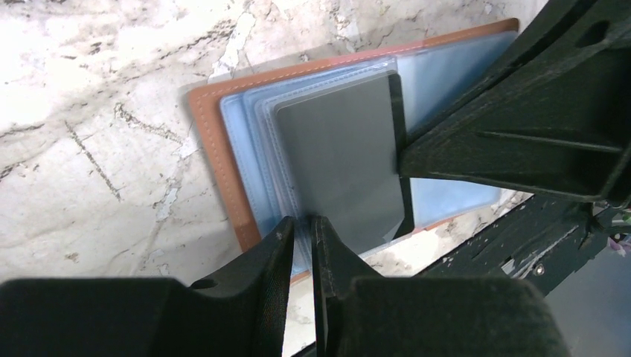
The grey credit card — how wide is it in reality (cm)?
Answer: About 4.9 centimetres.
